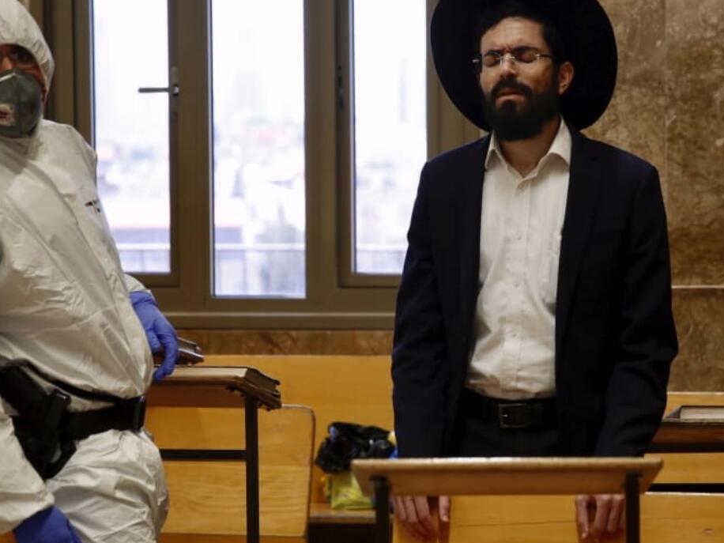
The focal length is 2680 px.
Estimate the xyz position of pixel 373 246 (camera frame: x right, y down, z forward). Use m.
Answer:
(0.04, -0.09, 10.14)

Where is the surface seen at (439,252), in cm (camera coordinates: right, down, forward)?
(14, -3, 474)

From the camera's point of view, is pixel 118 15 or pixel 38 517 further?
pixel 118 15

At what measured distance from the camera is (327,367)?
859 cm

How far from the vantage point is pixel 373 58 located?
10063 millimetres

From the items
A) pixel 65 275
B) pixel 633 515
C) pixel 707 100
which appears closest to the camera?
pixel 633 515

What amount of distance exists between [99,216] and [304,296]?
16.6 feet

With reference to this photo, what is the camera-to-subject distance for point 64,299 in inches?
179

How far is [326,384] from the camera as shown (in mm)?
8584

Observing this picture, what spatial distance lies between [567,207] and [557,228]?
7cm

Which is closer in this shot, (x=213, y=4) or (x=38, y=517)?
(x=38, y=517)

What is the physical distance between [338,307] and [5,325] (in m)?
5.49

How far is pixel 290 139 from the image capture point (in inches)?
397

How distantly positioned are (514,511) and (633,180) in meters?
0.62

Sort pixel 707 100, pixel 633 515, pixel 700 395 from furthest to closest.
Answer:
pixel 707 100, pixel 700 395, pixel 633 515

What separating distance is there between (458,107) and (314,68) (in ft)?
15.8

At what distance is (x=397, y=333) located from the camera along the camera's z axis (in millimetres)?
4780

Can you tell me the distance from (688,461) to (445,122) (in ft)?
10.00

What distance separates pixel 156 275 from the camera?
1019 cm

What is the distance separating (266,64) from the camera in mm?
10110

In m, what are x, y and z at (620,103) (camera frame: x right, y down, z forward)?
(0.91, -0.59, 9.40)

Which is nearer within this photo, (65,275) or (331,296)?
(65,275)

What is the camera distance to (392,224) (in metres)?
10.1
